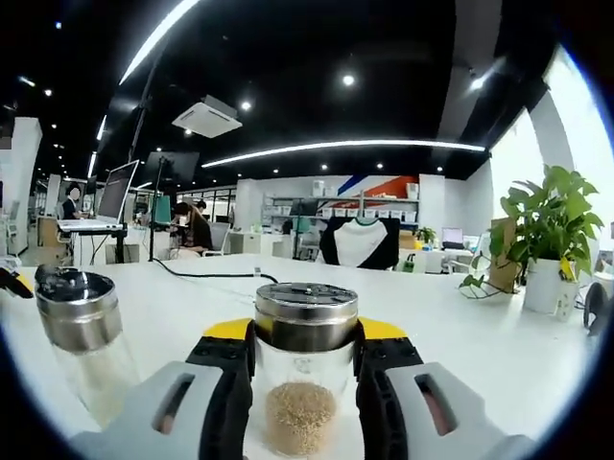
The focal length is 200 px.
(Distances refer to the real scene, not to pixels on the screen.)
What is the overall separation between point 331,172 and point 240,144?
2527 millimetres

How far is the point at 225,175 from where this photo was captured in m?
5.64

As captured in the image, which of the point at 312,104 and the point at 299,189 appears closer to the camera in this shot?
the point at 312,104

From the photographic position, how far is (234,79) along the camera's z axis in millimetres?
2178

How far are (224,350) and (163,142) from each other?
525.7cm

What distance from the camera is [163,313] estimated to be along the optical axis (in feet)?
0.83

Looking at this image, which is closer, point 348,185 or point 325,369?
point 325,369

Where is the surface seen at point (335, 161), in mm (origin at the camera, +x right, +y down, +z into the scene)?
(783, -1781, 5031)

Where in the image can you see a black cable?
[206,275]

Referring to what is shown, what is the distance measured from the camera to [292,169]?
5.60 m

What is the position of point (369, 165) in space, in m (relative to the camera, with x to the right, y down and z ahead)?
(1.697, -1.696, 4.949)

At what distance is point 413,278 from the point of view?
0.68m

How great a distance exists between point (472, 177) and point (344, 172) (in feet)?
11.12

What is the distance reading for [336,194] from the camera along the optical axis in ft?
17.39

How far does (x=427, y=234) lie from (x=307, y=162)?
3.71 metres

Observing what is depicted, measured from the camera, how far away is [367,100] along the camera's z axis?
8.264 feet

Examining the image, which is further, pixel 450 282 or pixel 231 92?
pixel 231 92

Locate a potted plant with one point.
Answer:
(552,240)

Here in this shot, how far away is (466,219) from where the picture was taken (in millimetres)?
3640
